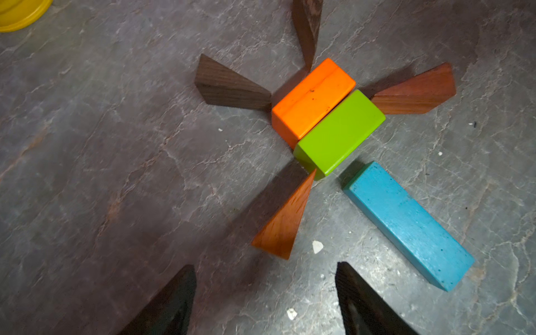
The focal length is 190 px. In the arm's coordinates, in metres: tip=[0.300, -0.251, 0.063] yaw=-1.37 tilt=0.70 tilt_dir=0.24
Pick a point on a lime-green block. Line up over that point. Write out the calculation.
Lime-green block: pixel (341, 131)
Spot straight below the gripper: (268, 252)
Error right in the image ~ 0.052 m
Error up in the image ~ 0.080 m
Image right, in the arm's axes = (cos(yaw), sin(yaw)) = (cos(-1.37), sin(-1.37)) = (0.199, -0.980)
Image up, in the arm's axes = (-sin(yaw), cos(yaw)) = (0.980, 0.199)
Move = error right * image right + error up * image up = 0.052 * (0.199, -0.980) + 0.080 * (0.980, 0.199) = (0.089, -0.035) m
Goal = tip + move = (0.300, -0.251) + (0.089, -0.035) = (0.389, -0.286) m
Distance to move = sqrt(0.089**2 + (-0.035)**2) = 0.096 m
Lined up already (within 0.02 m)? 0.096 >= 0.02, so no
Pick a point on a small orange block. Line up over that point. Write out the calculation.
Small orange block: pixel (324, 87)
Spot straight below the gripper: (268, 252)
Error right in the image ~ 0.042 m
Error up in the image ~ 0.112 m
Image right, in the arm's axes = (cos(yaw), sin(yaw)) = (cos(-1.37), sin(-1.37)) = (0.199, -0.980)
Image up, in the arm's axes = (-sin(yaw), cos(yaw)) = (0.980, 0.199)
Move = error right * image right + error up * image up = 0.042 * (0.199, -0.980) + 0.112 * (0.980, 0.199) = (0.118, -0.019) m
Goal = tip + move = (0.300, -0.251) + (0.118, -0.019) = (0.418, -0.270) m
Distance to move = sqrt(0.118**2 + (-0.019)**2) = 0.120 m
Lined up already (within 0.02 m)? 0.120 >= 0.02, so no
